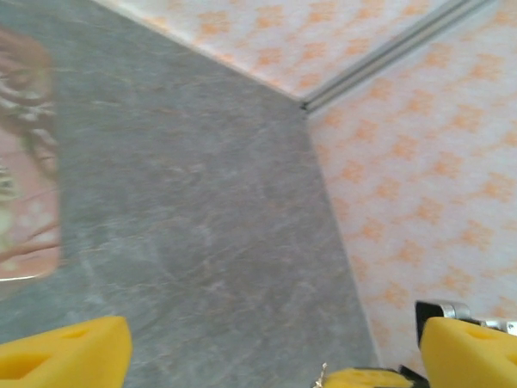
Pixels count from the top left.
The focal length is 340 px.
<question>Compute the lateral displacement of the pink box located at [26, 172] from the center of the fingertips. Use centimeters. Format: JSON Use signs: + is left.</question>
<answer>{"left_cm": 15.7}</answer>
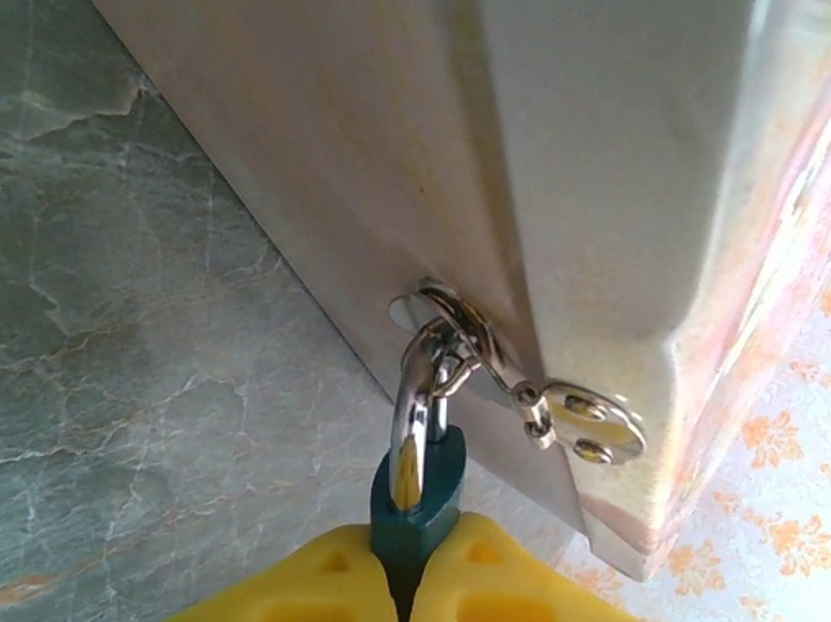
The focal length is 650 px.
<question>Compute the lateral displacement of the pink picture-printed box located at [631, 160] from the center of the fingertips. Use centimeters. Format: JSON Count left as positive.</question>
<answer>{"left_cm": -1.7}</answer>
